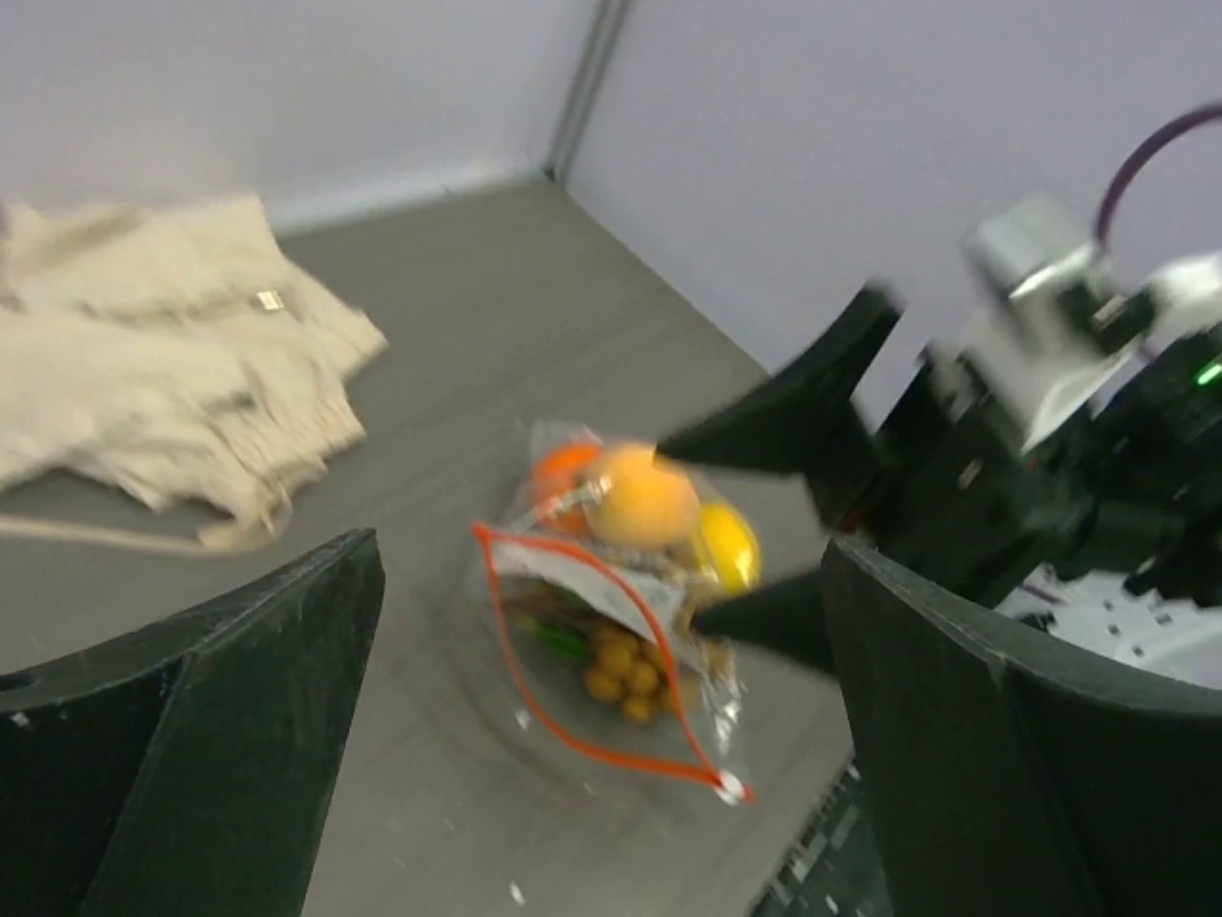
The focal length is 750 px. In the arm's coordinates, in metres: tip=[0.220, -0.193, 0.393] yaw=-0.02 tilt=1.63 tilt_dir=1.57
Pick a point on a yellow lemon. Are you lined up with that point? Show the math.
Yellow lemon: at (726, 547)
Where the gripper would land, going straight down: below the image
Error right in the image ≈ 0.203 m
Error up in the image ≈ 0.258 m
Image right, in the arm's axes = (cos(yaw), sin(yaw)) = (cos(-0.02), sin(-0.02)) = (1.000, -0.020)
Image up, in the arm's axes = (-sin(yaw), cos(yaw)) = (0.020, 1.000)
Move = error right · image right + error up · image up = 0.203 · (1.000, -0.020) + 0.258 · (0.020, 1.000) = (0.208, 0.254) m
Target = tip + move = (0.220, -0.193) + (0.208, 0.254) = (0.428, 0.061) m
Distance to move = √(0.208² + 0.254²) = 0.328 m
Lined up (within 0.02 m)? 0.328 ≥ 0.02, so no
